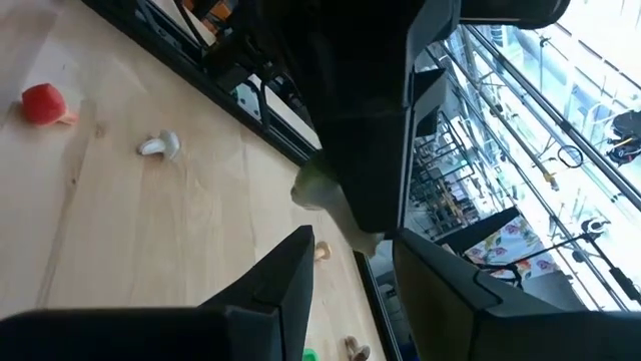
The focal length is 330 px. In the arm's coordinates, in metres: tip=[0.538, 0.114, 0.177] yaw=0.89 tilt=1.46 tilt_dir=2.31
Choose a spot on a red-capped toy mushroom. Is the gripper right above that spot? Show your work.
Red-capped toy mushroom: at (45, 109)
Going straight down, the gripper lands at: (355, 237)
Error right in the picture ≈ -0.123 m
Error up in the picture ≈ 0.126 m
Picture right, in the arm's axes = (cos(yaw), sin(yaw)) = (cos(0.89), sin(0.89)) = (0.629, 0.777)
Picture up, in the arm's axes = (-sin(yaw), cos(yaw)) = (-0.777, 0.629)
Move = error right × picture right + error up × picture up = -0.123 × (0.629, 0.777) + 0.126 × (-0.777, 0.629) = (-0.175, -0.016) m
Target = tip + move = (0.538, 0.114) + (-0.175, -0.016) = (0.363, 0.098) m
Length of the move = √((-0.175)² + (-0.016)²) = 0.176 m
Lined up (within 0.02 m)? 0.176 ≥ 0.02, so no
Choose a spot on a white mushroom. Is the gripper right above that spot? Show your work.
White mushroom: at (163, 144)
Going straight down, the gripper lands at: (355, 237)
Error right in the picture ≈ -0.055 m
Error up in the picture ≈ 0.192 m
Picture right, in the arm's axes = (cos(yaw), sin(yaw)) = (cos(0.89), sin(0.89)) = (0.629, 0.777)
Picture up, in the arm's axes = (-sin(yaw), cos(yaw)) = (-0.777, 0.629)
Move = error right × picture right + error up × picture up = -0.055 × (0.629, 0.777) + 0.192 × (-0.777, 0.629) = (-0.184, 0.078) m
Target = tip + move = (0.538, 0.114) + (-0.184, 0.078) = (0.354, 0.192) m
Length of the move = √((-0.184)² + 0.078²) = 0.200 m
Lined up (within 0.02 m)? 0.200 ≥ 0.02, so no
